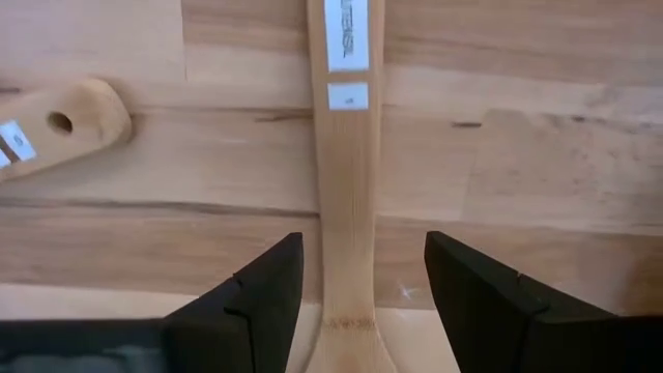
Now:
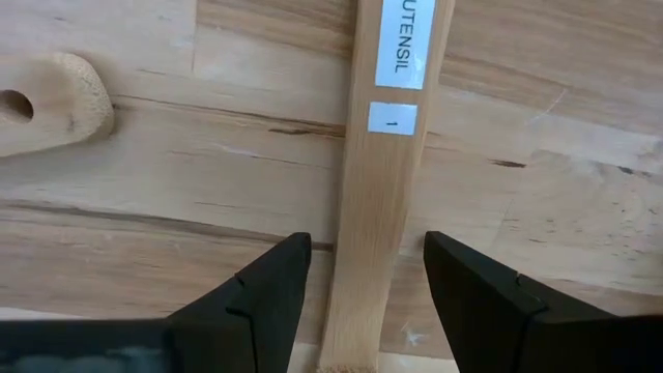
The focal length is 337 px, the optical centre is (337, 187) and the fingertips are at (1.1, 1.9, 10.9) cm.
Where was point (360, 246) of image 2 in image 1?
[341, 214]
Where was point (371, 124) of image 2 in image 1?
[331, 104]
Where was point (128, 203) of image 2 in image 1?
[153, 193]
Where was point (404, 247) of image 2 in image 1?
[384, 209]
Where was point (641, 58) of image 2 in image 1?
[569, 19]
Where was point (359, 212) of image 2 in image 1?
[335, 181]
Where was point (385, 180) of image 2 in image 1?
[352, 152]
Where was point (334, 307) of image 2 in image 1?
[327, 269]
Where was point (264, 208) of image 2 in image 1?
[260, 186]
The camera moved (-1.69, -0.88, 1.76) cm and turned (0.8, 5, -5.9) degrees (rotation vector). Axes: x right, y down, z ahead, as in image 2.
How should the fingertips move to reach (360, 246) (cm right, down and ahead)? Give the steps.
Same point in image 1: (341, 214)
Lens distortion: small
Corrected for the turn = (341, 214) rotated by (-0.8, -5, 5.9) degrees = (309, 218)
Parallax in x = 309 - 360 = -51 px
Pixels from centre = 309 - 337 = -28 px
Depth = (focal length * move right - pixels from centre * move ahead) / parallax = (337 * (-1.69) - (-28) * 1.76) / (-51) = (-569.53 - (-49.28)) / (-51) = -520.25 / (-51) = 10.2 cm
Right of the camera = (x - centre x) * depth / focal length = (360 - 337) * 10.2 / 337 = 0.7 cm
Down from the camera = (y - centre y) * depth / focal length = (246 - 187) * 10.2 / 337 = 1.8 cm
Offset = (right, down, depth) - fingertips = (0.7, 1.8, 10.2) - (1.1, 1.9, 10.9) = (-0.4, -0.1, -0.7) cm
Between the fingers? yes
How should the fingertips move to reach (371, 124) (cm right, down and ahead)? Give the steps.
Same point in image 1: (331, 104)
Lens distortion: small
Corrected for the turn = (331, 104) rotated by (-0.8, -5, 5.9) degrees = (310, 107)
Parallax in x = 310 - 371 = -61 px
Pixels from centre = 310 - 337 = -27 px
Depth = (focal length * move right - pixels from centre * move ahead) / parallax = (337 * (-1.69) - (-27) * 1.76) / (-61) = (-569.53 - (-47.52)) / (-61) = -522.01 / (-61) = 8.6 cm
Right of the camera = (x - centre x) * depth / focal length = (371 - 337) * 8.6 / 337 = 0.9 cm
Down from the camera = (y - centre y) * depth / focal length = (124 - 187) * 8.6 / 337 = -1.6 cm
Offset = (right, down, depth) - fingertips = (0.9, -1.6, 8.6) - (1.1, 1.9, 10.9) = (-0.2, -3.5, -2.3) cm
Between the fingers? no
